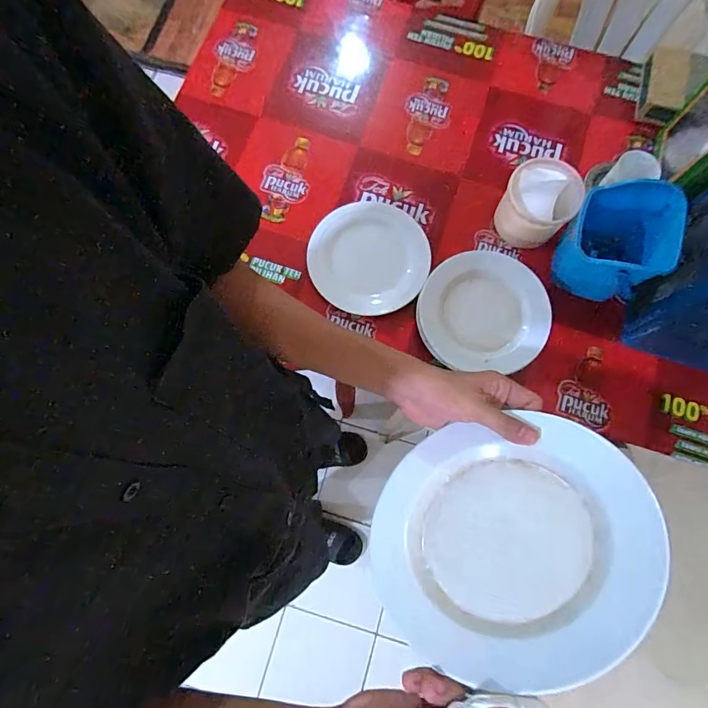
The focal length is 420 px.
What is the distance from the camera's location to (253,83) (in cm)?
91.2

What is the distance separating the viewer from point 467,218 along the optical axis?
842 mm

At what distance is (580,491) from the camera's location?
1.124ft

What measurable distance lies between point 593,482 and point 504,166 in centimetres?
73.5

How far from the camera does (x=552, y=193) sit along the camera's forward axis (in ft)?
2.54

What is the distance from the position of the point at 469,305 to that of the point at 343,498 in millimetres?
912

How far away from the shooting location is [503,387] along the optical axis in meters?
0.42

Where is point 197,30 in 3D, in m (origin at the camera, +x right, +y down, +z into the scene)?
(-0.646, -1.338, 1.740)

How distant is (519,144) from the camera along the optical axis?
2.867 feet

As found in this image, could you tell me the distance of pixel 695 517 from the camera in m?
0.75

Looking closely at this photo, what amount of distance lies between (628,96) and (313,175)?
70.8 cm

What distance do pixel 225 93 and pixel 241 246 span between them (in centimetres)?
69.8

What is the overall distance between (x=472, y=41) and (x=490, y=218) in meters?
0.43

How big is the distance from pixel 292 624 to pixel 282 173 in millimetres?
1306

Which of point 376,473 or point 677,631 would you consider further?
point 376,473

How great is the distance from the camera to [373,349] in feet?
1.39

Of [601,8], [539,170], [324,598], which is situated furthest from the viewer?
[324,598]

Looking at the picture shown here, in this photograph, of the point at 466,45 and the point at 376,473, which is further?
the point at 376,473

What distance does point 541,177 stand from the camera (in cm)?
75.5

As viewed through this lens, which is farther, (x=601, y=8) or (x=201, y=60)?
(x=601, y=8)

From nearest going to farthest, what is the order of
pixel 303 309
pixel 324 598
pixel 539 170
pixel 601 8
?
1. pixel 303 309
2. pixel 539 170
3. pixel 601 8
4. pixel 324 598

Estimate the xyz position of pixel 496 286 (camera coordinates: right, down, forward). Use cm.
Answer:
(24.9, -11.7, 73.6)

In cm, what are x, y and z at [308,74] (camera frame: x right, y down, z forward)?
(-9.8, -60.4, 91.0)
